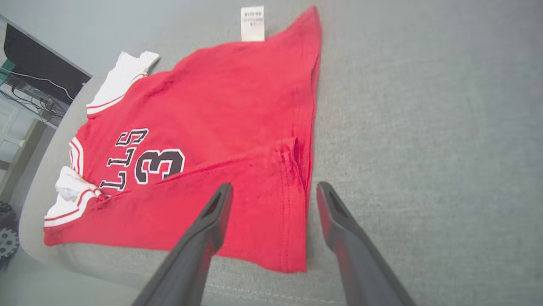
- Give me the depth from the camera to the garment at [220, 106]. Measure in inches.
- around 9 in
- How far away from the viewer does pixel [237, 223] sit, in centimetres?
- around 17 cm
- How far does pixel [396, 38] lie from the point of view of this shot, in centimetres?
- around 16 cm
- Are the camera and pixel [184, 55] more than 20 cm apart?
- yes
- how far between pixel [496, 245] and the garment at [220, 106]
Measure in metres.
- around 0.23 m
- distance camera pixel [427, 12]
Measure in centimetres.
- around 15 cm
